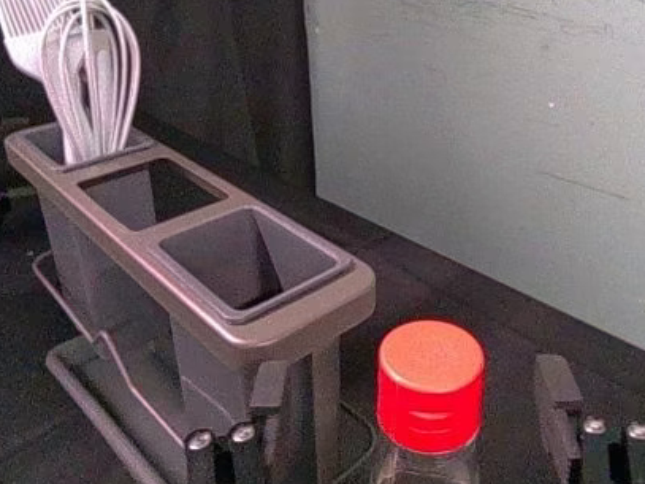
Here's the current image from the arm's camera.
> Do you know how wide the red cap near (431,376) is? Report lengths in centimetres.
Roughly 2.9 centimetres
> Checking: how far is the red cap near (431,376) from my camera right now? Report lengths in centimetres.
Roughly 16.4 centimetres
